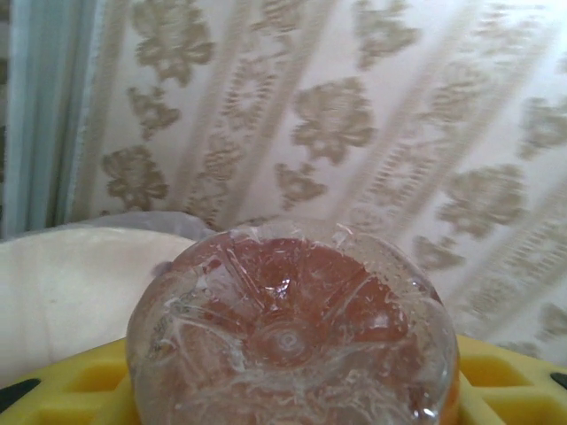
Quick one: depth of the spot at pixel (401, 103), in inches? Number only.
10.2
Give the depth of the reddish bottle near (292, 336) relative to the camera. Give it in inches. Number only.
2.4
Of the spot at pixel (378, 331) and the spot at pixel (240, 166), which lies nearer to the camera?
spot at pixel (378, 331)
Give me the depth of the spot at pixel (195, 350). Give it in inches. Number only.
2.4
depth of the spot at pixel (531, 55)
Give it in inches. Number only.
9.1
I'd like the distance from the camera to the spot at pixel (47, 179). Give it in inches. Number only.
12.4
